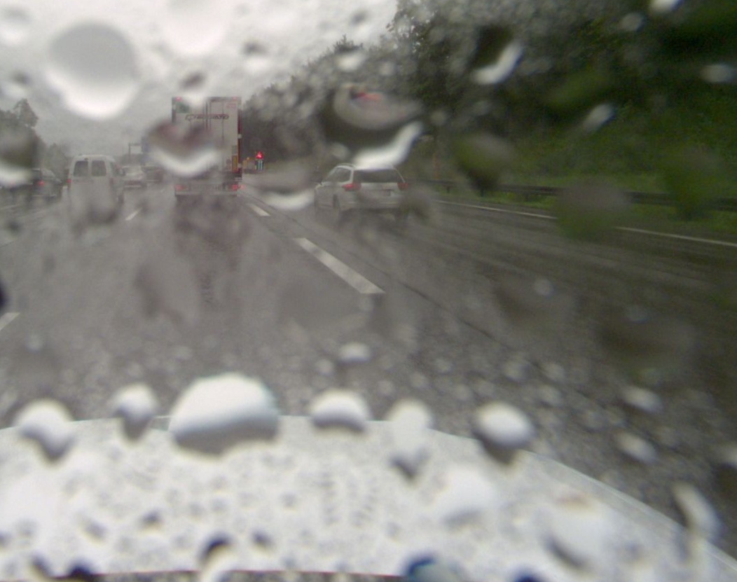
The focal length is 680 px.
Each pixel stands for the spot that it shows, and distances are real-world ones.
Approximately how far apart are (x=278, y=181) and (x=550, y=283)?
664 inches

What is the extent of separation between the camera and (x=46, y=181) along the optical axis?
2708 cm

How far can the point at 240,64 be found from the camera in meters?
23.4

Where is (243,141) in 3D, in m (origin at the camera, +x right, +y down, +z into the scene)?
(-4.57, -5.29, 24.11)

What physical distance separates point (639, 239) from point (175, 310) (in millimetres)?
15413

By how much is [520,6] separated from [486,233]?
2948 centimetres

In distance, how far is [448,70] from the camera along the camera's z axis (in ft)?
131

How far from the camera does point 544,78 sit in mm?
38636

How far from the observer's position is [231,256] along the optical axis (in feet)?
81.1

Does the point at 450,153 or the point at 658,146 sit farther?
the point at 450,153

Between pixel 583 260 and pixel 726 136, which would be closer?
pixel 583 260

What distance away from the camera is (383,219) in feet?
53.5

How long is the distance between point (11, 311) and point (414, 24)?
50.0 meters

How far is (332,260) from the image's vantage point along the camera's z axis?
1077cm

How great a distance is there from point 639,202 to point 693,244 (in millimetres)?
6915

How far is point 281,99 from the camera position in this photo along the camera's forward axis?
2405cm

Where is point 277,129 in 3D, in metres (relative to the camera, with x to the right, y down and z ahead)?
(-3.29, -5.69, 24.18)

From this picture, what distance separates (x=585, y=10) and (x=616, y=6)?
3662mm

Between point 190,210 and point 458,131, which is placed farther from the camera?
point 458,131

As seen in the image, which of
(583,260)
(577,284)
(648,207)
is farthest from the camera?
(648,207)

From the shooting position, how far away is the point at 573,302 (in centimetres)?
803

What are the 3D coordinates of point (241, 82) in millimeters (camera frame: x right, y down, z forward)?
(-4568, -7383, 23614)

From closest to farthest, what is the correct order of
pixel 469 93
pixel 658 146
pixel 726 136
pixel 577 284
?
pixel 577 284 → pixel 726 136 → pixel 658 146 → pixel 469 93
